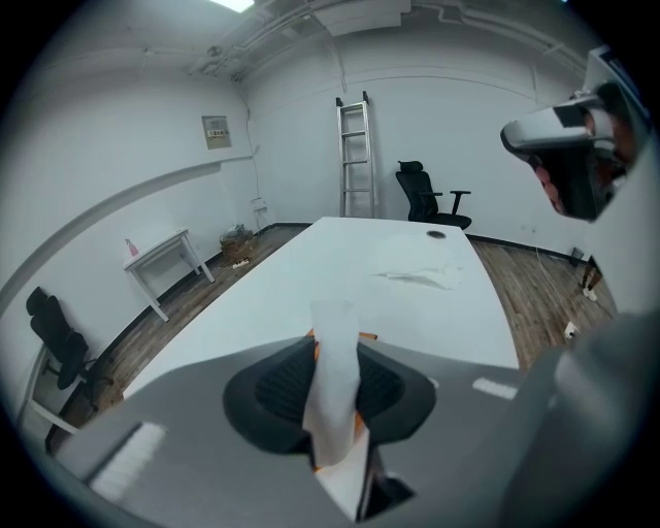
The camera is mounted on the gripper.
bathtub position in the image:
can't see any bathtub
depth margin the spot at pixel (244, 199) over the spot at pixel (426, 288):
2026 millimetres
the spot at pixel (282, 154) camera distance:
2013 millimetres
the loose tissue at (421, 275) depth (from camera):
283 millimetres
